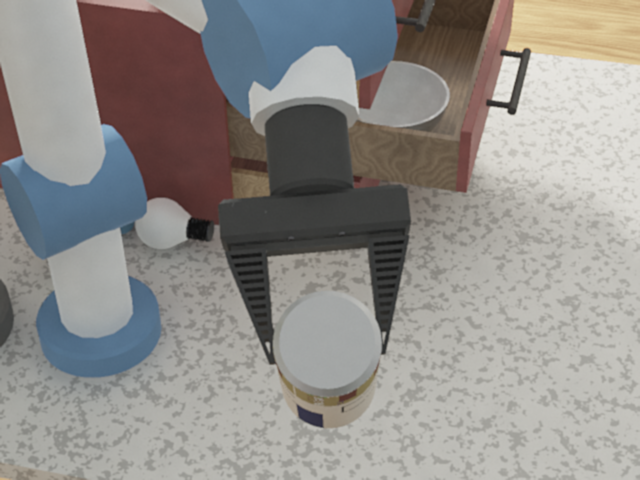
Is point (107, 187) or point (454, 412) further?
point (454, 412)

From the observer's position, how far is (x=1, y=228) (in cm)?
142.9

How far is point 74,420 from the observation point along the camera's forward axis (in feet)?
3.980

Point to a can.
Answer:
(327,358)

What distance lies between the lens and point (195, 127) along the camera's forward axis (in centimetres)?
133.7

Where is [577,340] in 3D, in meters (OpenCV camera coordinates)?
(0.272, 0.106, 1.285)

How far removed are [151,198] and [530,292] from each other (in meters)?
0.451

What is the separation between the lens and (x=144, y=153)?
1383 mm

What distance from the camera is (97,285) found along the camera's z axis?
1.203 metres

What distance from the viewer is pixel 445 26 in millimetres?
1554

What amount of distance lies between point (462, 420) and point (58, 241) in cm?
43.0

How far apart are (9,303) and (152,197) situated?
22.2 centimetres

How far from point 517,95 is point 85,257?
51.9 centimetres

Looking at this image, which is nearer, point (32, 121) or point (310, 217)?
point (310, 217)

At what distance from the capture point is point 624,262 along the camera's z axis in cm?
137.2

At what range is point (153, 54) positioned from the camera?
4.216ft

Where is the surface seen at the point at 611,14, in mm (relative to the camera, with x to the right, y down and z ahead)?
(737, -570, 3075)
